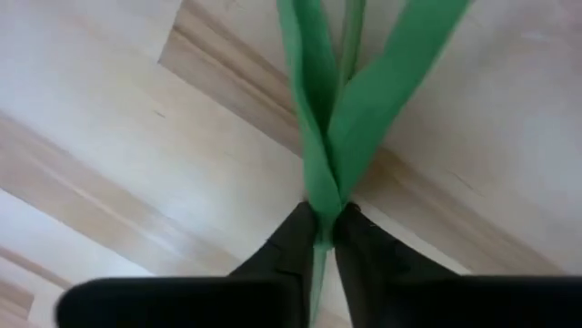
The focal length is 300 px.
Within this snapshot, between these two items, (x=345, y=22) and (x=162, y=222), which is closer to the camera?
(x=345, y=22)

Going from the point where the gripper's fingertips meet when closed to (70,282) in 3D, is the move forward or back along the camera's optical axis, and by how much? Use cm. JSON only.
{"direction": "forward", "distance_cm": 3.4}

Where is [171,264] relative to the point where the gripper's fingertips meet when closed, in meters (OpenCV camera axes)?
(-0.064, 0.024, 0.016)

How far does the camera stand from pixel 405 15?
0.073m

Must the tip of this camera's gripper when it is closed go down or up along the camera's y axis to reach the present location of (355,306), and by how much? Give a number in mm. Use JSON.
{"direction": "down", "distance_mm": 20}

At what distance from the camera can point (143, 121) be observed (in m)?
0.098

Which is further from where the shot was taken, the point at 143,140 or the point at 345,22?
the point at 143,140

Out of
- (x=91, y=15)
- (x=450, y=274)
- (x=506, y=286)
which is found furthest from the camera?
(x=91, y=15)

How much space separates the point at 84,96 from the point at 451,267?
0.455 feet

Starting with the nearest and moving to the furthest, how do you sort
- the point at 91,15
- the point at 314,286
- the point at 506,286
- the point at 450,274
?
the point at 506,286, the point at 450,274, the point at 91,15, the point at 314,286

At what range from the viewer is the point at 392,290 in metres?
0.056

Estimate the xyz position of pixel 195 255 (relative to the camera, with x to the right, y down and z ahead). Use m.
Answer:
(-0.041, 0.037, 0.120)

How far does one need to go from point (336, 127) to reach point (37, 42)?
9.8cm

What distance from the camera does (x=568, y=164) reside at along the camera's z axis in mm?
81

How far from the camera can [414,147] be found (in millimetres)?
84

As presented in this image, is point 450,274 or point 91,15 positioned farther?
point 91,15

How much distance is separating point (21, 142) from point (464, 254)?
0.546 ft

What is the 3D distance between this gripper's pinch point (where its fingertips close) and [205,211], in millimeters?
44

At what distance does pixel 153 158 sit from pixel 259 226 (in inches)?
1.77

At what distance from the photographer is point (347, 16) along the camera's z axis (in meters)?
0.074

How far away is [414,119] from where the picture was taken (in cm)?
8.1

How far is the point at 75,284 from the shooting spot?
0.468ft

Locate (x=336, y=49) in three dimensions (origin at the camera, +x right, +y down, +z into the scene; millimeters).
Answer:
(11, -31, 78)

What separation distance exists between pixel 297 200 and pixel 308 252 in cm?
2.9

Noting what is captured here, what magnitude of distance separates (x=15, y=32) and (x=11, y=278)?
0.128m

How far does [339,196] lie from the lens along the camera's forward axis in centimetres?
9.4

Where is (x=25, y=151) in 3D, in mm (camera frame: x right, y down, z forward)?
(-104, -5, 112)
